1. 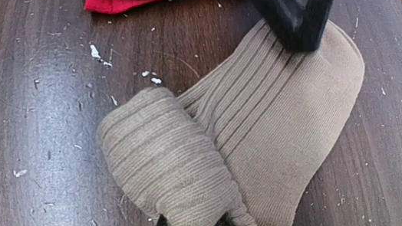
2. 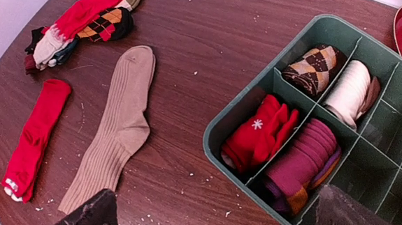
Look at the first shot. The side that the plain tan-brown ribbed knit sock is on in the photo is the right.
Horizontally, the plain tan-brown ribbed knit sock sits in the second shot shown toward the left.
